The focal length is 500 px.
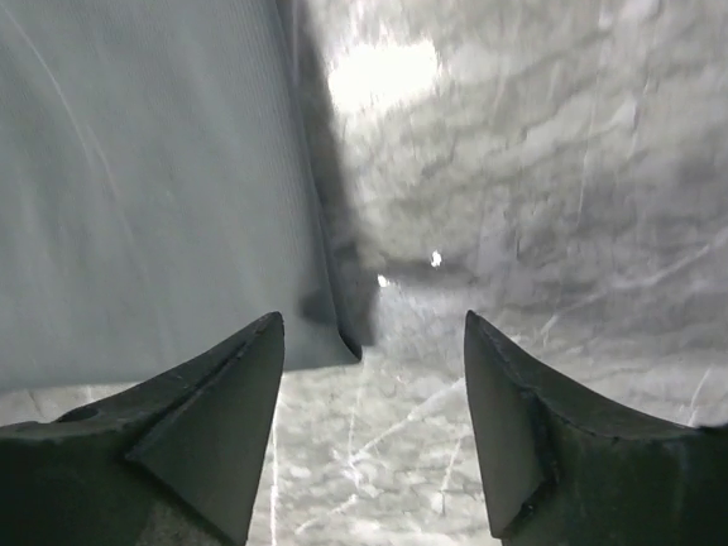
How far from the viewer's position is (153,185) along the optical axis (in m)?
0.189

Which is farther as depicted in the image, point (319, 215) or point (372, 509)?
point (372, 509)

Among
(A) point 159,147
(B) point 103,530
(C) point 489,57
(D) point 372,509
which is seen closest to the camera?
(B) point 103,530

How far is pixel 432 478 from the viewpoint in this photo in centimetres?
19.5

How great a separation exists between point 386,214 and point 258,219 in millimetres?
48

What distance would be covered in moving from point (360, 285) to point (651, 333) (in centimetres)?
9.3

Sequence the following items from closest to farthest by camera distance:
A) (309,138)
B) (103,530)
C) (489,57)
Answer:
(103,530), (489,57), (309,138)

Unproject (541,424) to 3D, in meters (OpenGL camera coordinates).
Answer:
(0.026, -0.022, -0.072)

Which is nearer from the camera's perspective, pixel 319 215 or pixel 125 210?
pixel 319 215

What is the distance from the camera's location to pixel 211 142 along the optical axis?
0.569 feet

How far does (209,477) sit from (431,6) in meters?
0.126

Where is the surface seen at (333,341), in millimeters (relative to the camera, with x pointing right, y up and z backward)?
(-11, -26, -187)

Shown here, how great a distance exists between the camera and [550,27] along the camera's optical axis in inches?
4.91

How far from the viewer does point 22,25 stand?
7.21 inches

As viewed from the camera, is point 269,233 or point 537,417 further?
point 269,233

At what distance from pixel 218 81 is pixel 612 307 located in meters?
0.144

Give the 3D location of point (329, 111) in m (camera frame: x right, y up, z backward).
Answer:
(-0.011, 0.050, -0.154)

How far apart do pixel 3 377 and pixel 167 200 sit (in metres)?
0.167

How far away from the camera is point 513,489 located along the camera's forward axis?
0.086 meters

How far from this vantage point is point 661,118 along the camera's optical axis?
12.3 centimetres

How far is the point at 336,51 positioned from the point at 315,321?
9.3 cm

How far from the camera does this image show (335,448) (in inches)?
8.16

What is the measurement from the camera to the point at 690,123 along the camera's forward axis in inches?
4.77
